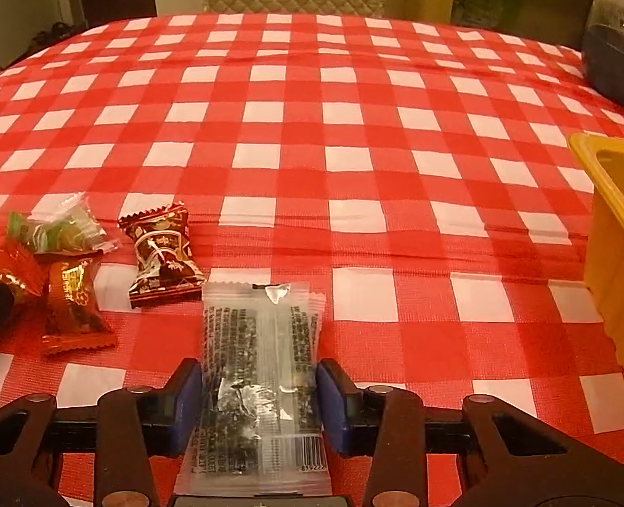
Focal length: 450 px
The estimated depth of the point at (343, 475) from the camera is one hundred twenty-nine millimetres.
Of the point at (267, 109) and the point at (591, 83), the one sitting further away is the point at (591, 83).
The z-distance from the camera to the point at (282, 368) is one hundred thirty-six millimetres.
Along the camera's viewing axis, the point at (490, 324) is one hundred ninety-one millimetres out.
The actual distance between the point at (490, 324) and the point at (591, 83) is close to three hundred seventy-two millimetres.
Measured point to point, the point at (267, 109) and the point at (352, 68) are one hundred two millimetres apart.
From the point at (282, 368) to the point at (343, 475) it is thirty-nine millimetres.
